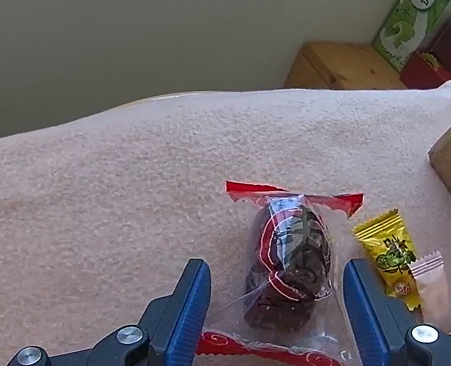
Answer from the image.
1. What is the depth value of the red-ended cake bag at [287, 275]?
10.7 centimeters.
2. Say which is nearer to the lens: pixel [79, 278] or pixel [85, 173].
Pixel [79, 278].
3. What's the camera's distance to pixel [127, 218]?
14.0 centimeters.
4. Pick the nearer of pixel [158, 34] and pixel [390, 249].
Pixel [390, 249].
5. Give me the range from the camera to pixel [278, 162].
17.1 centimeters.
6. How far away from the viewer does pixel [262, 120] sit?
18.5 centimeters.
